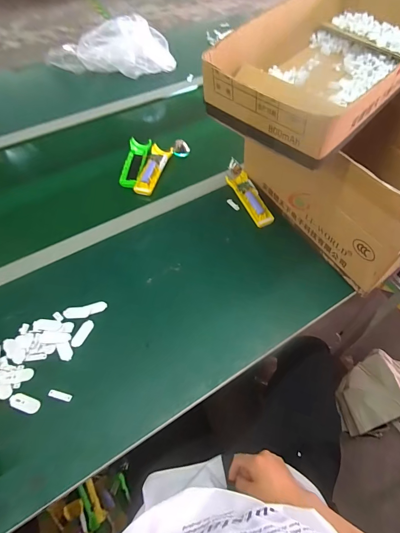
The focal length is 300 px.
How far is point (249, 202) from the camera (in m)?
0.695
